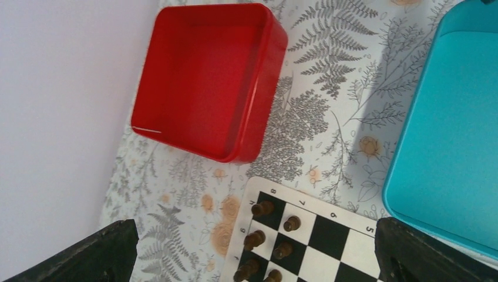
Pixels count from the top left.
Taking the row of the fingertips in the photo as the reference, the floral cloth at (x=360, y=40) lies above it.
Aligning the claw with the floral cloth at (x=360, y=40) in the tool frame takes 5 inches to the right and 2 inches up.
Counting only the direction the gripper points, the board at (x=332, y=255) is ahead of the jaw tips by 5 inches.
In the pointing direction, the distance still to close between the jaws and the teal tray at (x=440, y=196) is 5 inches.
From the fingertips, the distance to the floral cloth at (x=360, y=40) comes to 11 inches.
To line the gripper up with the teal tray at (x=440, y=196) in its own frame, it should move 7 inches to the right and 3 inches down.
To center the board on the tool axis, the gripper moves 3 inches to the right and 6 inches down.
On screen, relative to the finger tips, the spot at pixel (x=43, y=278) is lower.
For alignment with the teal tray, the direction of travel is right.
